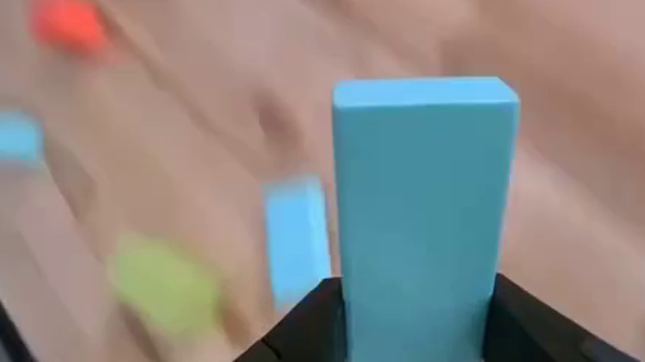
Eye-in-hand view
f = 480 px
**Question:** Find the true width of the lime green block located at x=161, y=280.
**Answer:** 0.041 meters

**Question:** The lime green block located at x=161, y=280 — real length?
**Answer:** 0.071 meters

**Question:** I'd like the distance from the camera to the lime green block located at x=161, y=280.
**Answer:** 0.263 meters

